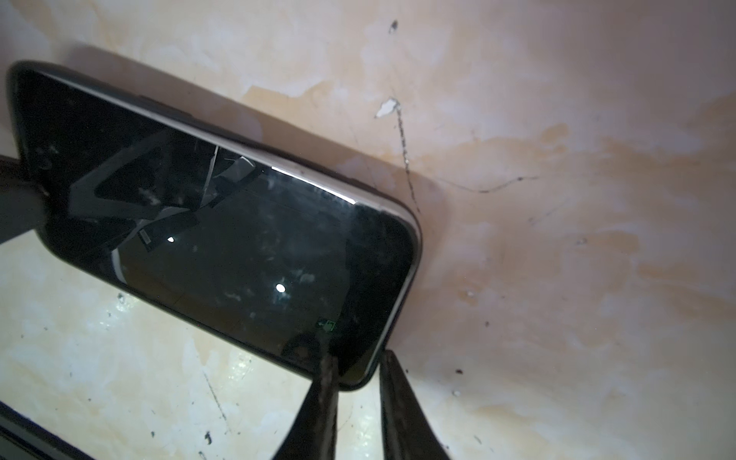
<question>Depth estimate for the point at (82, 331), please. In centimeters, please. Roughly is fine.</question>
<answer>Approx. 13cm</answer>
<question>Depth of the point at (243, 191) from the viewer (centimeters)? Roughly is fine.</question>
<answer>Approx. 8cm</answer>
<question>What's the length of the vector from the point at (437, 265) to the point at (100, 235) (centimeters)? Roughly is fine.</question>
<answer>Approx. 13cm</answer>
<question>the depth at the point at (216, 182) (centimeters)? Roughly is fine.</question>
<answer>Approx. 8cm</answer>
